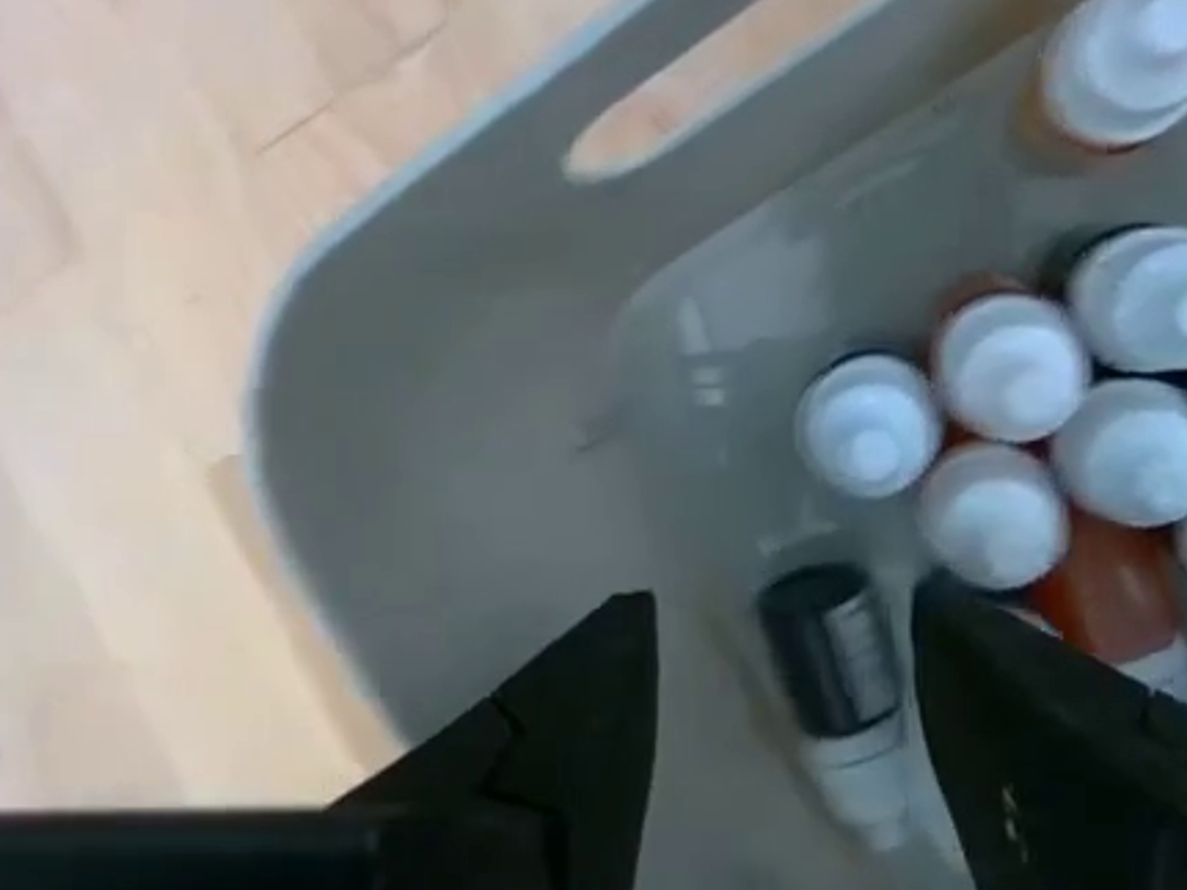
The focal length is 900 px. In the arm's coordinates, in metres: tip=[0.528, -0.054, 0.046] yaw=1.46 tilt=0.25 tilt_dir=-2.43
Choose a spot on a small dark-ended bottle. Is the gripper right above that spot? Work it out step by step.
Small dark-ended bottle: at (827, 648)
Spot straight below the gripper: (801, 532)
Error right in the image ≈ 0.006 m
Error up in the image ≈ -0.014 m
Image right, in the arm's axes = (cos(yaw), sin(yaw)) = (cos(1.46), sin(1.46)) = (0.111, 0.994)
Image up, in the arm's axes = (-sin(yaw), cos(yaw)) = (-0.994, 0.111)
Move = error right · image right + error up · image up = 0.006 · (0.111, 0.994) + (-0.014) · (-0.994, 0.111) = (0.015, 0.004) m
New position = tip + move = (0.528, -0.054) + (0.015, 0.004) = (0.543, -0.050) m
Distance to move = √(0.015² + 0.004²) = 0.016 m
Lined up (within 0.02 m)? 0.016 < 0.02, so yes
